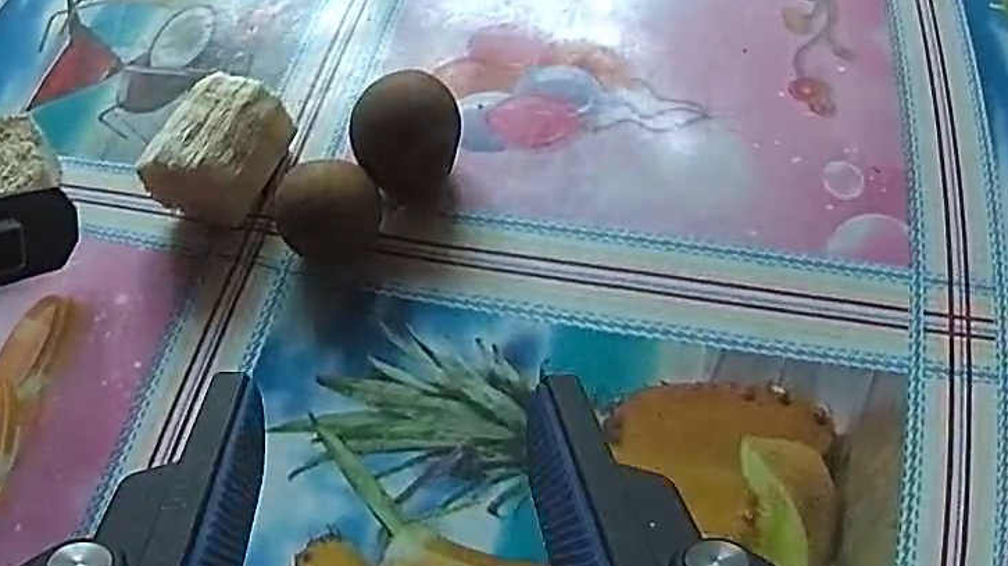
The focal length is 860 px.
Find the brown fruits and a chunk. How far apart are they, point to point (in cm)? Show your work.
Brown fruits: at (331, 210), depth ≈ 16.7 cm
Chunk: at (217, 147), depth ≈ 17.5 cm
Difference in the image plane ≈ 2.7 cm
Depth difference = 17.5 - 16.7 = 0.8 cm
Straight-line distance = √(difference in the image plane² + depth difference²) = √(2.7² + 0.8²) = 2.8 cm
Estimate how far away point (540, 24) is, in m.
0.210
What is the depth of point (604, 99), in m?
0.191
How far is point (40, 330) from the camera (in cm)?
18.6
